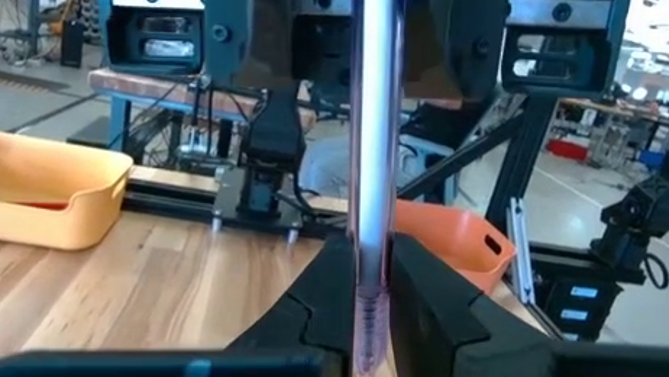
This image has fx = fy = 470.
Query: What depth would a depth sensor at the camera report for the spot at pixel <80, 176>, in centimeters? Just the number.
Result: 58.7
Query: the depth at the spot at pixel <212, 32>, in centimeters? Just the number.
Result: 12.1
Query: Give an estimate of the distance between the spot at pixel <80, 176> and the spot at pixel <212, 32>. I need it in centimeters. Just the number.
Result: 55.0
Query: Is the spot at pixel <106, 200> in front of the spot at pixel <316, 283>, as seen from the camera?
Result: nope
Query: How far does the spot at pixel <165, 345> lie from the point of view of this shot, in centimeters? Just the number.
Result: 41.0
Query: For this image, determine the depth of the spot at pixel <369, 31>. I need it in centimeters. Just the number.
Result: 9.6
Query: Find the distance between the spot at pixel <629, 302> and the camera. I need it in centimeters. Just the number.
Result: 269.5
